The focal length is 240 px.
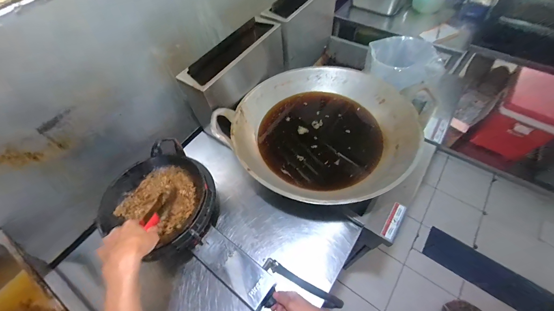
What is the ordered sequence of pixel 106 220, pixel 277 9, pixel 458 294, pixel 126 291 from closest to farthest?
pixel 126 291 < pixel 106 220 < pixel 277 9 < pixel 458 294

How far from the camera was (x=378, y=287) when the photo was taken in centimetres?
149.0

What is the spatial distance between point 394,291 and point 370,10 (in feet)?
5.77

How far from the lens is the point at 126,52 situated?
774 millimetres

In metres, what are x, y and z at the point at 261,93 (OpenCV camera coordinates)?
(-0.059, -0.235, 0.903)

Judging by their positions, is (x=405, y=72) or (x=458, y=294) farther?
(x=458, y=294)

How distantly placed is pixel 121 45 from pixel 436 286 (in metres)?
1.95

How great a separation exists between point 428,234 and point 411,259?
0.668 feet

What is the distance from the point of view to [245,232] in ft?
2.46

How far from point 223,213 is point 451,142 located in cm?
170.1

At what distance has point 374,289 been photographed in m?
1.49

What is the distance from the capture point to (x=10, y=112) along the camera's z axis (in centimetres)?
62.6

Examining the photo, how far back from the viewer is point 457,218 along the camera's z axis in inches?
62.99

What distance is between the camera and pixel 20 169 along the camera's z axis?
70.4 cm

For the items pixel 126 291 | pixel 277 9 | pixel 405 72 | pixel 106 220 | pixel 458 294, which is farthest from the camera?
pixel 458 294

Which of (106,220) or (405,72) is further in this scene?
(405,72)

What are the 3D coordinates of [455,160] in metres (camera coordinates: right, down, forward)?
(1.296, 0.034, 1.732)

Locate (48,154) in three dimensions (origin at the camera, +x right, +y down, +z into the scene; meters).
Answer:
(-0.698, -0.002, 0.728)

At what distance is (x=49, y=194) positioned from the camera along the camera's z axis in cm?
76.6

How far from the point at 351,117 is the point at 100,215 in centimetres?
82.5

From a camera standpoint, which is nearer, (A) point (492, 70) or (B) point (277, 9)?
(B) point (277, 9)

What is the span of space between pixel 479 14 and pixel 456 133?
2.297 ft

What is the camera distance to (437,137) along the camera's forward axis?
905 mm
